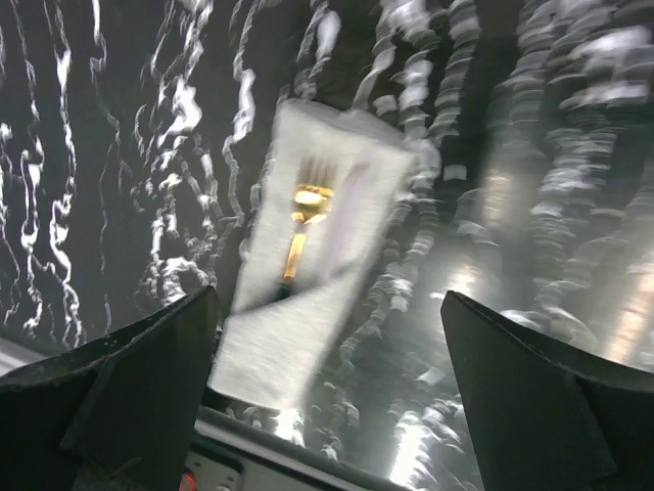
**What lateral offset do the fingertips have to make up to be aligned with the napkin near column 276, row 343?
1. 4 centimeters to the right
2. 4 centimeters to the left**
2

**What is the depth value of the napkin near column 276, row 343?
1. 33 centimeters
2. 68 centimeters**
1

